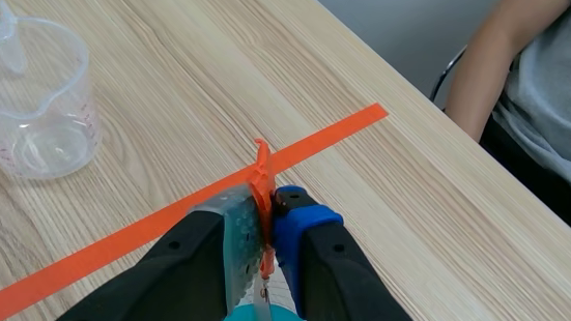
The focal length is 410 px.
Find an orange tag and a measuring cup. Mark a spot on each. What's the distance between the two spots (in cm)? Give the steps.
Orange tag: at (263, 199), depth ≈ 12.1 cm
Measuring cup: at (33, 115), depth ≈ 23.8 cm
Offset in the image plane ≈ 15.7 cm
Depth offset = 23.8 - 12.1 = 11.7 cm
Total distance = √(offset in the image plane² + depth offset²) = √(15.7² + 11.7²) = 19.6 cm
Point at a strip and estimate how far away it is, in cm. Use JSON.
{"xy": [45, 282], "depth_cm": 27.0}
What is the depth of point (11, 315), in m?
0.255
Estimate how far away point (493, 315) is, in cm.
33.3
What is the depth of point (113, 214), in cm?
30.7
